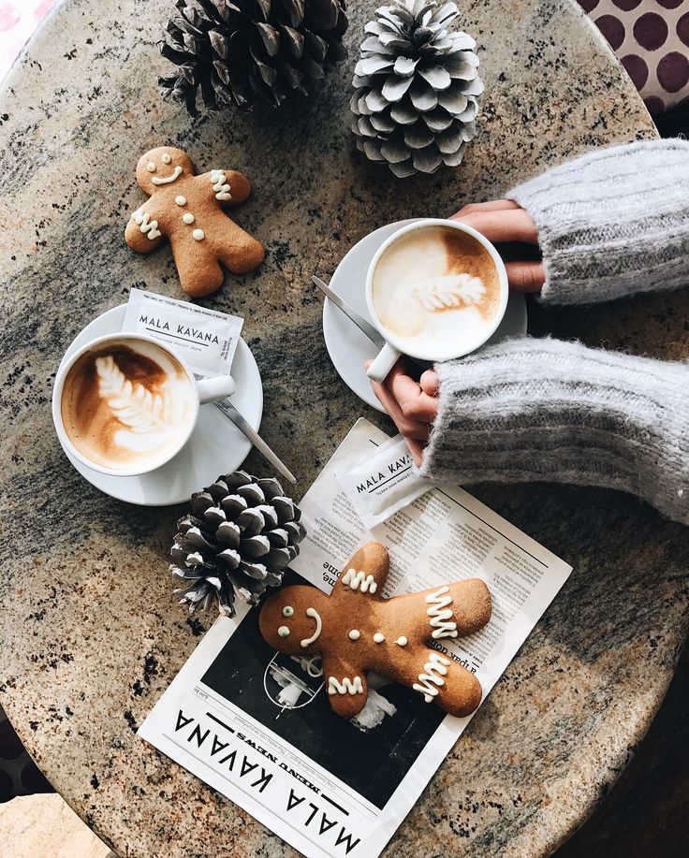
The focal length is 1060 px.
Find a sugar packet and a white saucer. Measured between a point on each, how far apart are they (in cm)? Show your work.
Sugar packet: at (185, 330), depth: about 77.1 cm
White saucer: at (201, 444), depth: about 75.5 cm
Gap in the image plane: about 8.4 cm
Depth gap = 77.1 - 75.5 = 1.6 cm
Distance = sqrt(gap in the image plane^2 + depth gap^2) = sqrt(8.4^2 + 1.6^2) = 8.6 cm
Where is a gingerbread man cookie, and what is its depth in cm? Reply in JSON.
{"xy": [380, 632], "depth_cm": 75.6}
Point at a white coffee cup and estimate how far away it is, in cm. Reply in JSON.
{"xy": [193, 388], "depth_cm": 71.8}
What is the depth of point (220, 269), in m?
0.781
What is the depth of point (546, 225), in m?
0.734
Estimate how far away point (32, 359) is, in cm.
78.3
